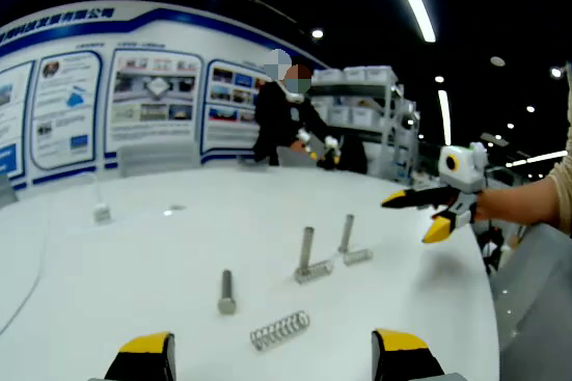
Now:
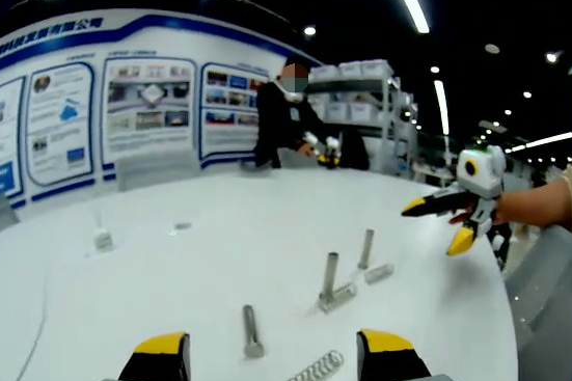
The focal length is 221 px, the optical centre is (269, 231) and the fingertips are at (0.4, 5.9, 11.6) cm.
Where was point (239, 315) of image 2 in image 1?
[218, 278]
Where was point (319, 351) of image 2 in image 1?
[287, 310]
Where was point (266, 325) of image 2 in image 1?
[242, 288]
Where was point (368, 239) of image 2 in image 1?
[348, 224]
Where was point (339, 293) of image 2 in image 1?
[315, 268]
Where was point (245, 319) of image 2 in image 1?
[223, 281]
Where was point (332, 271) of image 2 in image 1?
[308, 246]
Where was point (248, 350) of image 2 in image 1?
[222, 305]
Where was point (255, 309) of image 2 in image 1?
[233, 274]
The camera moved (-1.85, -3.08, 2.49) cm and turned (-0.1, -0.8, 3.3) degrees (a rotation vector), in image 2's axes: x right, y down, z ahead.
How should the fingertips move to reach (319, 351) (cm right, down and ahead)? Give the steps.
In image 1: (287, 310)
Lens distortion: too large to triangulate
Estimated depth ≈ 17.0 cm
Right of the camera ≈ 4.4 cm
Down from the camera ≈ 10.6 cm
From the fingertips = (right, down, depth) − fingertips = (4.4, 10.6, 17.0) − (0.4, 5.9, 11.6) = (4.0, 4.7, 5.4) cm
Would the fingertips close on that exact spot? no
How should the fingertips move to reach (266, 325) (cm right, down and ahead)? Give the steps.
In image 1: (242, 288)
Lens distortion: too large to triangulate
Estimated depth ≈ 20.1 cm
Right of the camera ≈ -0.3 cm
Down from the camera ≈ 9.2 cm
From the fingertips = (right, down, depth) − fingertips = (-0.3, 9.2, 20.1) − (0.4, 5.9, 11.6) = (-0.7, 3.3, 8.5) cm
Would the fingertips close on that exact spot? no
